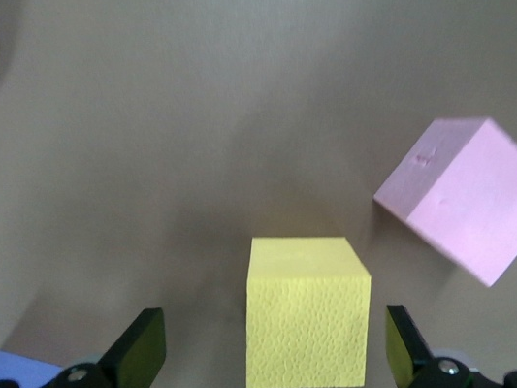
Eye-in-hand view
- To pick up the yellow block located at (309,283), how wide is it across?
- ~2.3 in
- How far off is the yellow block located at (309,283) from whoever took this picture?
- ~7.1 in
